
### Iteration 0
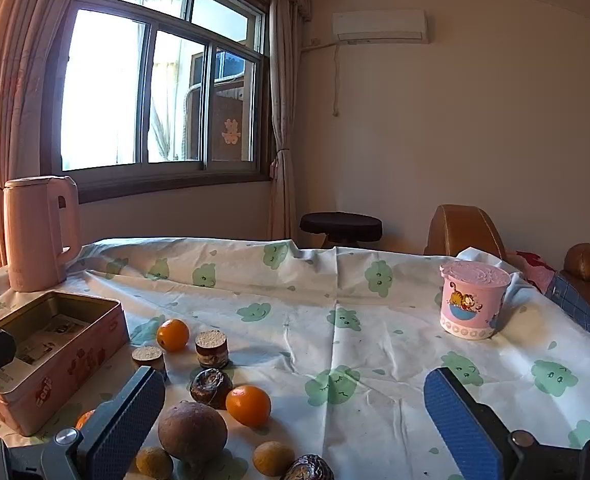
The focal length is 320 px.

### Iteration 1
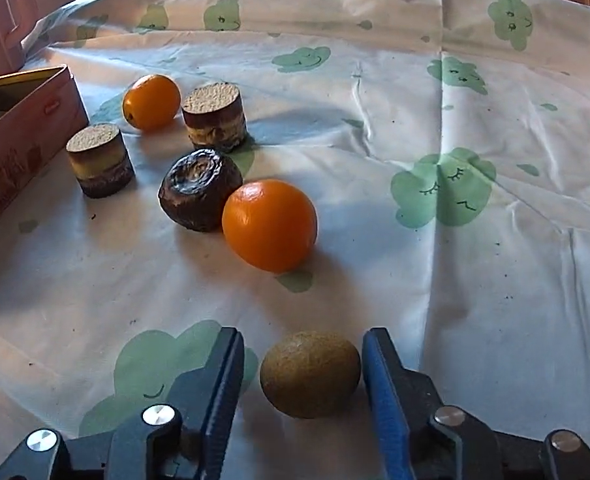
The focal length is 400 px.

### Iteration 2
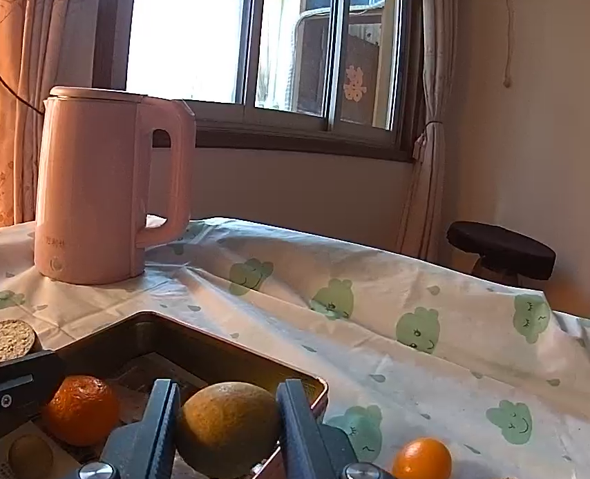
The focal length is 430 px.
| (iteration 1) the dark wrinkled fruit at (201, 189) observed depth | 16.2 cm |
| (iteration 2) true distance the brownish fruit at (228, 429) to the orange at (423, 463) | 16.4 cm |
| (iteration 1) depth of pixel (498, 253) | 15.1 cm |
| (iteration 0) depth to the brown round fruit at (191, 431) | 16.7 cm |
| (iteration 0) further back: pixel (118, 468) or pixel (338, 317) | pixel (338, 317) |
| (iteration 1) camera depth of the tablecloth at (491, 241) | 15.6 cm |
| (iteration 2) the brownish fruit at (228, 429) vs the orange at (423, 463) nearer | the brownish fruit |
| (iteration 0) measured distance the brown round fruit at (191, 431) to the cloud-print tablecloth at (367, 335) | 25.7 cm |
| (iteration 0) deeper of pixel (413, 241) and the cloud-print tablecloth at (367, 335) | pixel (413, 241) |
